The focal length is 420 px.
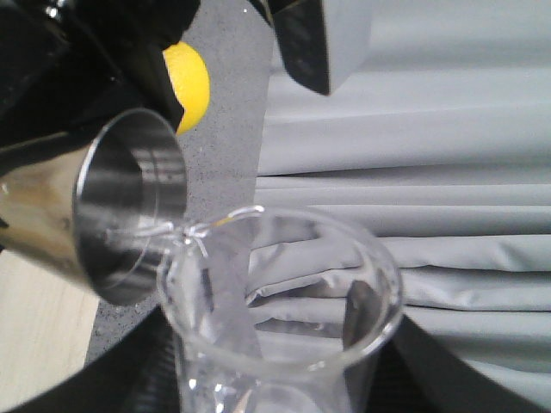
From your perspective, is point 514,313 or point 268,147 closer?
point 514,313

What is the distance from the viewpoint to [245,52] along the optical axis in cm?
60.8

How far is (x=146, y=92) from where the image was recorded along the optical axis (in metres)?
0.160

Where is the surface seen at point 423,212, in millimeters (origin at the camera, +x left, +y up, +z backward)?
(-192, -21, -564)

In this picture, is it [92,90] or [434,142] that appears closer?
[92,90]

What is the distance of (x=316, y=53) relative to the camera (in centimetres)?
12.6

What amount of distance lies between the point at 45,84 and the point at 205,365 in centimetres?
8.1

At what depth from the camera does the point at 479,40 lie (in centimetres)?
65.9

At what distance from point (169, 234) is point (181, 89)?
0.531 ft

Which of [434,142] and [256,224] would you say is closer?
[256,224]

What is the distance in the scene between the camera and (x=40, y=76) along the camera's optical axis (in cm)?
10.6

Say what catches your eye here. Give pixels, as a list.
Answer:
- tilted beaker (284, 293)

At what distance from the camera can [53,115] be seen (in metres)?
0.116

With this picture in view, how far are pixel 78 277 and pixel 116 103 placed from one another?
64mm

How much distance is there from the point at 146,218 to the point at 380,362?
80 millimetres

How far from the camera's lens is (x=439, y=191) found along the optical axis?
0.572 metres

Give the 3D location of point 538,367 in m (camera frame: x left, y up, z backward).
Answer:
(-0.302, -0.198, -0.494)

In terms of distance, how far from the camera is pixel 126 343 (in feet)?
0.266
